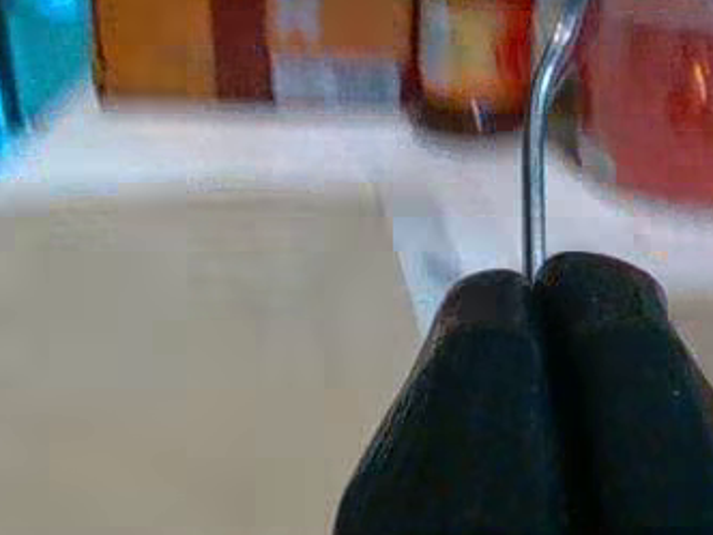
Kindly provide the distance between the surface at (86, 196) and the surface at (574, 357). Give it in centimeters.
29.6 centimeters.

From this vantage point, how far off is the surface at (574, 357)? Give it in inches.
2.9 inches.

